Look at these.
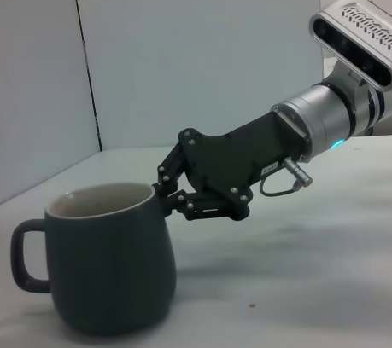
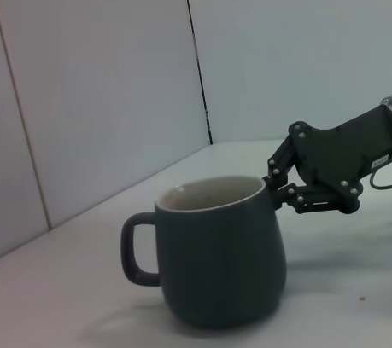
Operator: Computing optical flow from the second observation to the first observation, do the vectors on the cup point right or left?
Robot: left
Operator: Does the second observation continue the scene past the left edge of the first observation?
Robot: yes
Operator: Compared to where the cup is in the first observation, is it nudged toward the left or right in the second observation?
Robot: right
